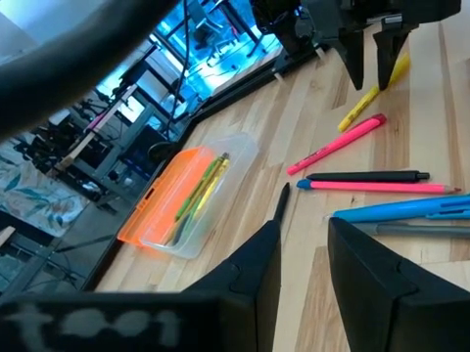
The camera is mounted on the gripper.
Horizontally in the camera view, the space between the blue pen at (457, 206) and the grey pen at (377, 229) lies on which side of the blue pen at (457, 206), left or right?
Left.
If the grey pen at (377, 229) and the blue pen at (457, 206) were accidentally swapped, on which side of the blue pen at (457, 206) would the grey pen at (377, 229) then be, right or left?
Right.
